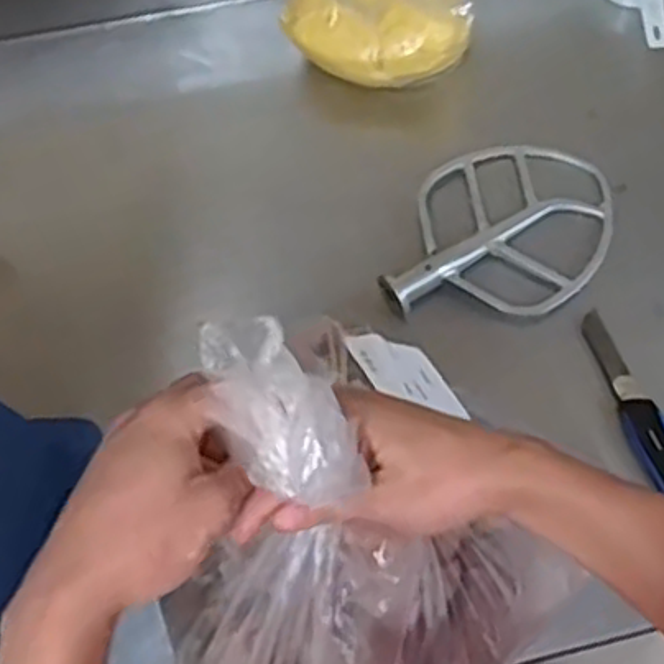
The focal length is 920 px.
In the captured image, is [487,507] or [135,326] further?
[135,326]

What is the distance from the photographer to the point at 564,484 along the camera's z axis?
445mm

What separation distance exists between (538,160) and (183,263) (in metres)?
0.334

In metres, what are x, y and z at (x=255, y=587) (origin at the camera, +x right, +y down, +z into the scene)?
(-0.036, 0.133, 0.510)

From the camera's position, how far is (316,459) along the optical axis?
14.86 inches

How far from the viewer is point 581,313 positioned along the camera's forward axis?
2.424 feet

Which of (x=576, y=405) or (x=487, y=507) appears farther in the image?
(x=576, y=405)

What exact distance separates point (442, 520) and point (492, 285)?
1.103 feet

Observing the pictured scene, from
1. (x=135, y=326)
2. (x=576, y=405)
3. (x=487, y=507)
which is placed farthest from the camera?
(x=135, y=326)

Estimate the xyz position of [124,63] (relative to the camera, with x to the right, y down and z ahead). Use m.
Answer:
(-0.186, -0.250, 0.870)

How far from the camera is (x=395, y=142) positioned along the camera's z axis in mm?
884

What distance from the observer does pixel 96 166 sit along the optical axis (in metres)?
0.851

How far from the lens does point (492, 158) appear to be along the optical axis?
0.793 metres

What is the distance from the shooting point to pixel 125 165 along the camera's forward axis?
2.811 feet

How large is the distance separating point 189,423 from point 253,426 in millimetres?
34

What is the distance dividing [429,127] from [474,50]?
0.089 m

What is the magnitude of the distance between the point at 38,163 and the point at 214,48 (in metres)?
0.188

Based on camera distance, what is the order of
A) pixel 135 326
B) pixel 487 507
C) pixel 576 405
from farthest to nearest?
1. pixel 135 326
2. pixel 576 405
3. pixel 487 507

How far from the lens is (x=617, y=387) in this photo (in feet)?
2.351

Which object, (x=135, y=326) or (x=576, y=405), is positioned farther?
(x=135, y=326)

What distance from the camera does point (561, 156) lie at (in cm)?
79.4

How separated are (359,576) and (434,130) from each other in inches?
20.75

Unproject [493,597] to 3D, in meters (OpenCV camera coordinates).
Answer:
(0.097, 0.154, 0.543)
